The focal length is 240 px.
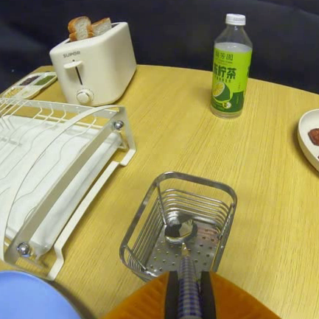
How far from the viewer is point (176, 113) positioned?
1.467 ft

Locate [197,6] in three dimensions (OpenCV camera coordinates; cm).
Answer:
(7.8, -45.9, 49.8)

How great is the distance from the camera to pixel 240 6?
0.461 m

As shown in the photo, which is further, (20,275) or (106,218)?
(106,218)

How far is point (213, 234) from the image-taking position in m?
0.256

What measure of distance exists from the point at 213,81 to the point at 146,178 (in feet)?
0.724

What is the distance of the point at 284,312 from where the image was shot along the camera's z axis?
17.2cm

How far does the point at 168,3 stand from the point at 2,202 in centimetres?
63.7

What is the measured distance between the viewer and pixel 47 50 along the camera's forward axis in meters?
0.774

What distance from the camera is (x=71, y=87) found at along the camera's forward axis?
0.440 m

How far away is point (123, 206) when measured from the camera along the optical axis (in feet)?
1.002

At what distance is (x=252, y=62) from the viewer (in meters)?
0.571

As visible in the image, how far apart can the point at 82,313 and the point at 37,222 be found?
123 millimetres

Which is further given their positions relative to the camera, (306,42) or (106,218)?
(306,42)

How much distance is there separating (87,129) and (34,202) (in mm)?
175

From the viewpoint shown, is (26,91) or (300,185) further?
(26,91)

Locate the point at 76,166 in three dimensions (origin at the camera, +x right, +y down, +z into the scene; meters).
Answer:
(-0.096, 0.007, 0.266)
